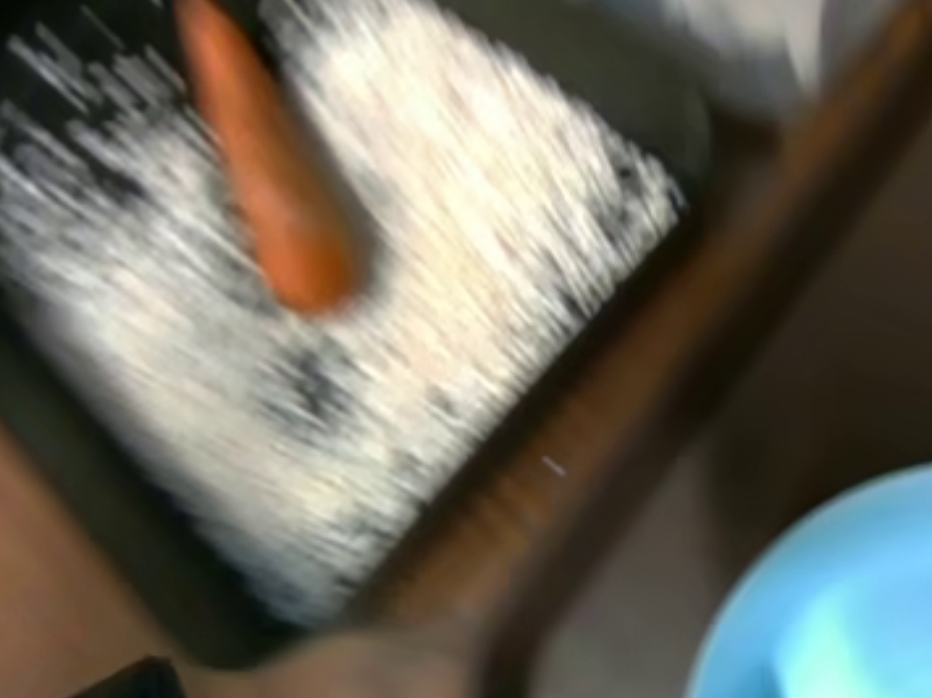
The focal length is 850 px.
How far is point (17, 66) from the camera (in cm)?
31.1
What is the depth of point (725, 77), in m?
0.230
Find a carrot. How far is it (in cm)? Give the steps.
Position in the image: (292, 216)
Edges: (223, 160), (298, 129)
Size in pixels = √((298 − 223)² + (160 − 129)²) = 81 px
Real size ≈ 2.5 cm
Distance = focal length × real size ÷ size in pixels = 850 × 2.5 ÷ 81 = 26.2 cm
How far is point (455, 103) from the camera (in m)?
0.266
